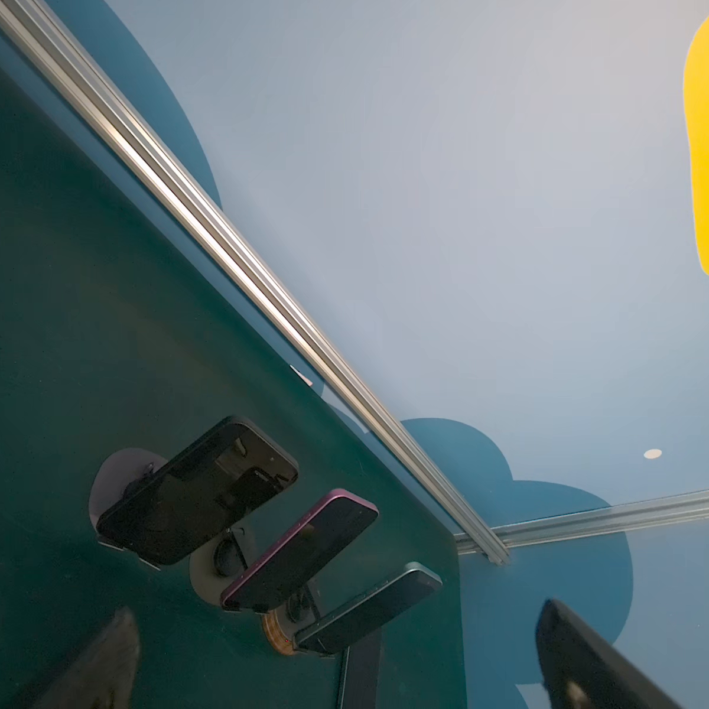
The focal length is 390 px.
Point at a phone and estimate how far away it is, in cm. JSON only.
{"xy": [339, 518], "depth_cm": 32.9}
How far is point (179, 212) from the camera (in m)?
0.40
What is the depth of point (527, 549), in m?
0.84
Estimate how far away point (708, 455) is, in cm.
63.0
